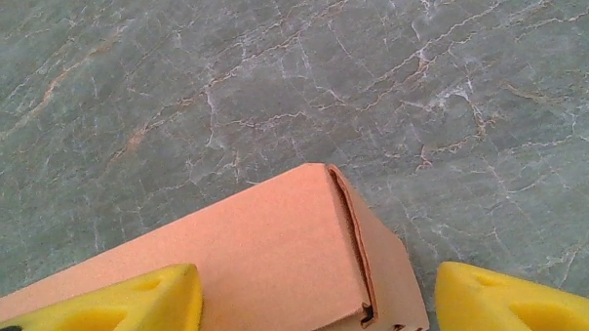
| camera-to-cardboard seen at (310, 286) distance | 3.4 inches |
